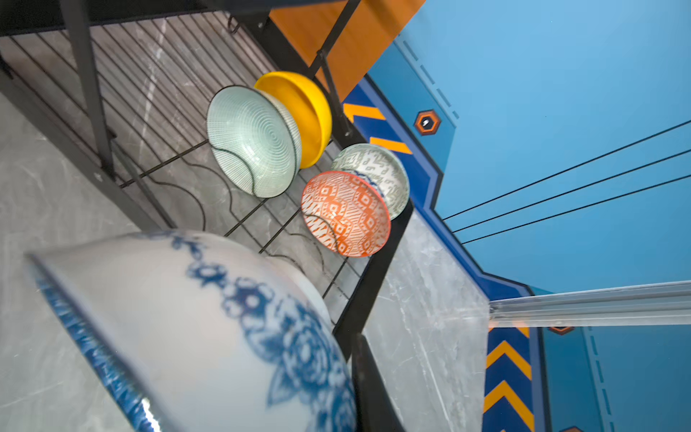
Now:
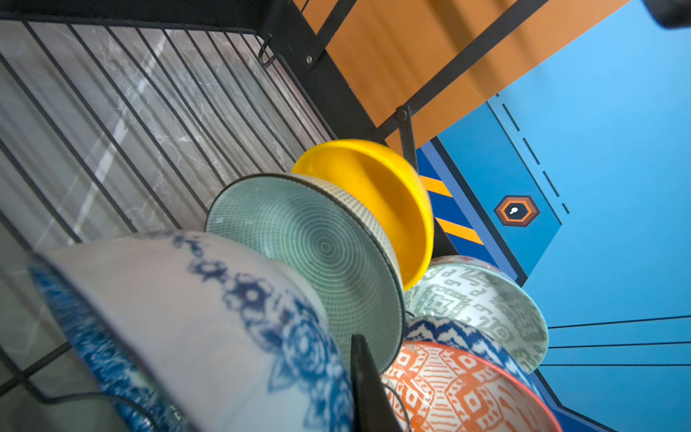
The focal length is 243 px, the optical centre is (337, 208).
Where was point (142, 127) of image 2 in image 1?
[165, 77]
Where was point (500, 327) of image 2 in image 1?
[397, 189]
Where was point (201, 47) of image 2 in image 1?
[188, 25]
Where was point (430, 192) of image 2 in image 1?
[367, 118]
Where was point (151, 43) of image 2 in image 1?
[159, 26]
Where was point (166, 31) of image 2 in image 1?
[167, 18]
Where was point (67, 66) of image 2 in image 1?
[119, 46]
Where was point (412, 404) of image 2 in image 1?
[339, 231]
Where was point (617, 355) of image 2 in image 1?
[506, 221]
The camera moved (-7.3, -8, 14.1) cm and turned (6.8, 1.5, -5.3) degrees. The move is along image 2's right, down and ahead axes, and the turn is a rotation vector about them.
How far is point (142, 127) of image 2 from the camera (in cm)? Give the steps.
Same point in image 1: (165, 77)
Lens distortion: small, but non-square pixels can throw off triangulation
Depth: about 16.7 cm
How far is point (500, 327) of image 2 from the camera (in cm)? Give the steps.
Same point in image 1: (397, 189)
Lens distortion: small, but non-square pixels can throw off triangulation
Depth: about 22.7 cm
